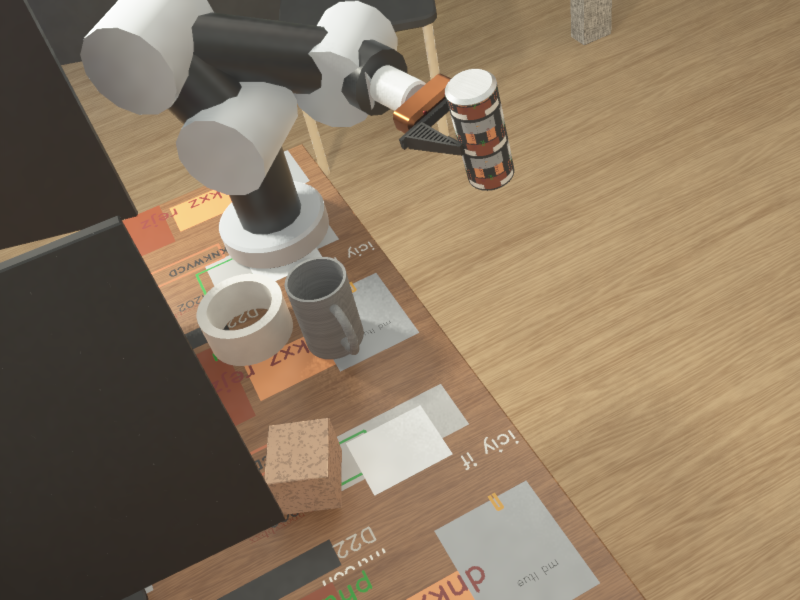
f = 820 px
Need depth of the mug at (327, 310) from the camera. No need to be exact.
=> 852 millimetres
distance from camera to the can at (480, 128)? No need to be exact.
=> 834 millimetres
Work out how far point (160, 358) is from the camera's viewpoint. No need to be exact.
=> 490 millimetres
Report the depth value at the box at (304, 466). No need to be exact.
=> 749 millimetres
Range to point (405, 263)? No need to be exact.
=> 2197 millimetres
